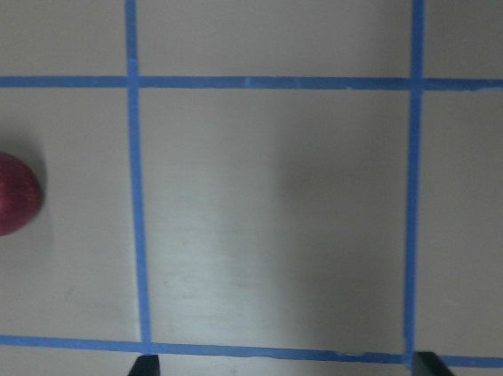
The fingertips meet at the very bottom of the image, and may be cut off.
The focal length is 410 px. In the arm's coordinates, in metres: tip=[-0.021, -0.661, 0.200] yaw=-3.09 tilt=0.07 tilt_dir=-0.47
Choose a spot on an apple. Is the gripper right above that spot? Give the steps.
Apple: pixel (3, 190)
Where the gripper would land: (280, 260)
Gap right in the image ≈ -0.221 m
Gap up in the image ≈ 0.069 m
Image right, in the arm's axes = (cos(yaw), sin(yaw)) = (cos(-3.09), sin(-3.09)) = (-0.999, -0.052)
Image up, in the arm's axes = (-sin(yaw), cos(yaw)) = (0.052, -0.999)
Move = gap right × image right + gap up × image up = -0.221 × (-0.999, -0.052) + 0.069 × (0.052, -0.999) = (0.224, -0.057) m
Target = tip + move = (-0.021, -0.661) + (0.224, -0.057) = (0.203, -0.718) m
Distance to move = √(0.224² + (-0.057)²) = 0.231 m
Lined up (within 0.02 m)? 0.231 ≥ 0.02, so no
